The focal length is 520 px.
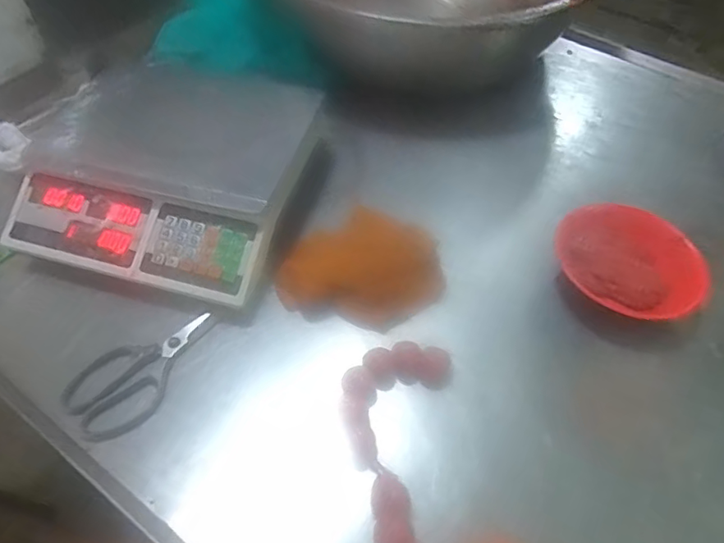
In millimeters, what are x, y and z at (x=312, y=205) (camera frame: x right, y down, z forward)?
(-67, -89, 703)

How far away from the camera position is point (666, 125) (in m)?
0.855

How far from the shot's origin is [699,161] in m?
0.798

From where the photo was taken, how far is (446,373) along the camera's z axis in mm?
562

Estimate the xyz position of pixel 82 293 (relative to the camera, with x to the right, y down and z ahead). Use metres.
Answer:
(-0.336, 0.026, 0.630)

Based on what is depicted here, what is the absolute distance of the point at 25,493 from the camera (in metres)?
1.206

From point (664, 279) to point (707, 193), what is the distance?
24.0cm

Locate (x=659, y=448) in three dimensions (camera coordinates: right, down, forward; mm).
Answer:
(306, 182, 540)

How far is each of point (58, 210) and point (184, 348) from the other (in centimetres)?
23.6

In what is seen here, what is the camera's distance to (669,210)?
75.0 cm

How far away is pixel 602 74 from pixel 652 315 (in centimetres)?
54.3

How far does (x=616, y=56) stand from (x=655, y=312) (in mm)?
612

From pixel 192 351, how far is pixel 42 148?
1.025ft

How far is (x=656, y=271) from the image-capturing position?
2.035 feet

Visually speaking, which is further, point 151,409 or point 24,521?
point 24,521

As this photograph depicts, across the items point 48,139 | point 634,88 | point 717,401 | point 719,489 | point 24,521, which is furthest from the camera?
point 24,521

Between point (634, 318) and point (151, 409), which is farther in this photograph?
point (634, 318)

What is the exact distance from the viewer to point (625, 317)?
0.620m

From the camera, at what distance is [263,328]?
60.4 centimetres

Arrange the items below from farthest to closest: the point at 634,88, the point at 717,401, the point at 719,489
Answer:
the point at 634,88, the point at 717,401, the point at 719,489

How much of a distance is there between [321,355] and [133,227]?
27.4 cm

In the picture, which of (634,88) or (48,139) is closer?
(48,139)

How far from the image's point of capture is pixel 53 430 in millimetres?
532
